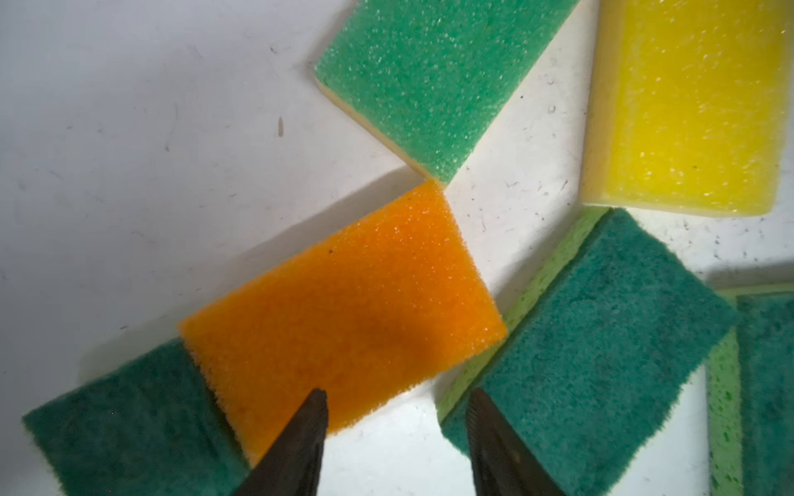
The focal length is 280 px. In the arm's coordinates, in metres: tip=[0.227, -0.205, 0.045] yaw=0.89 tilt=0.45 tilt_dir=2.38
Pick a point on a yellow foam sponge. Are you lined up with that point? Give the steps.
Yellow foam sponge: at (373, 311)
Going straight down, the gripper lands at: (391, 375)
Error right in the image ≈ -0.007 m
Error up in the image ≈ 0.024 m
Image right, in the arm's axes = (cos(yaw), sin(yaw)) = (cos(0.89), sin(0.89)) = (0.629, 0.777)
Image up, in the arm's axes = (-sin(yaw), cos(yaw)) = (-0.777, 0.629)
Move = error right * image right + error up * image up = -0.007 * (0.629, 0.777) + 0.024 * (-0.777, 0.629) = (-0.023, 0.010) m
New position = tip + move = (0.227, -0.205) + (-0.023, 0.010) = (0.204, -0.195) m
Distance to move = sqrt((-0.023)^2 + 0.010^2) = 0.025 m
Lined up (within 0.02 m)? 0.025 >= 0.02, so no
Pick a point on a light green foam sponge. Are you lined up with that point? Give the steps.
Light green foam sponge: at (423, 67)
Going straight down, the gripper lands at: (391, 375)
Error right in the image ≈ 0.013 m
Error up in the image ≈ 0.113 m
Image right, in the arm's axes = (cos(yaw), sin(yaw)) = (cos(0.89), sin(0.89)) = (0.629, 0.777)
Image up, in the arm's axes = (-sin(yaw), cos(yaw)) = (-0.777, 0.629)
Move = error right * image right + error up * image up = 0.013 * (0.629, 0.777) + 0.113 * (-0.777, 0.629) = (-0.080, 0.081) m
New position = tip + move = (0.227, -0.205) + (-0.080, 0.081) = (0.147, -0.124) m
Distance to move = sqrt((-0.080)^2 + 0.081^2) = 0.114 m
Lined up (within 0.02 m)? 0.114 >= 0.02, so no
